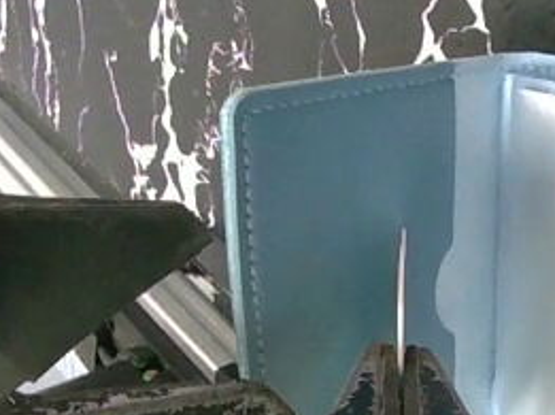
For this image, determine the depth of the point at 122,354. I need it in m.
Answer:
about 0.419 m
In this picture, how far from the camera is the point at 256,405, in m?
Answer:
about 0.147 m
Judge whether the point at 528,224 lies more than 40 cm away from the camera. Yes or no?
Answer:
no
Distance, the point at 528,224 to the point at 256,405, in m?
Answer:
about 0.077 m
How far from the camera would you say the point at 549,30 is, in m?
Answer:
about 0.183 m
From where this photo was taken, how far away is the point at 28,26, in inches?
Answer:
about 17.6 in
